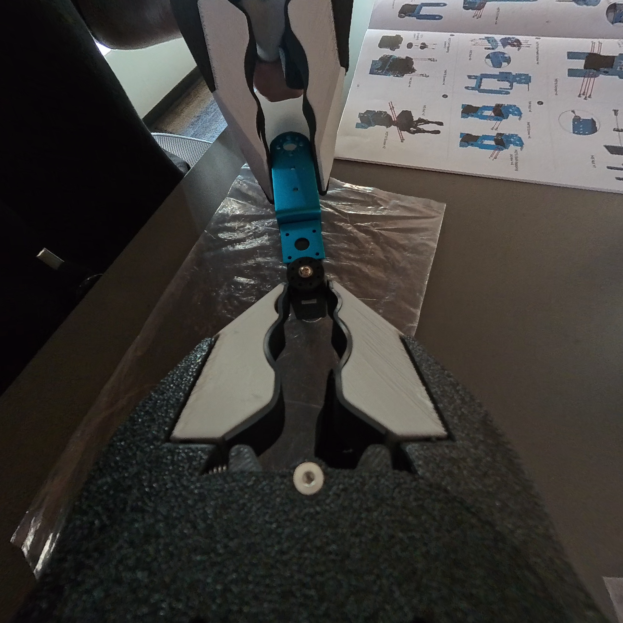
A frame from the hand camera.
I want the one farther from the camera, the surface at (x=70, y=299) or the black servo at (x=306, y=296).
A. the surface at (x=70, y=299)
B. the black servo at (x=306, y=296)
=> A. the surface at (x=70, y=299)
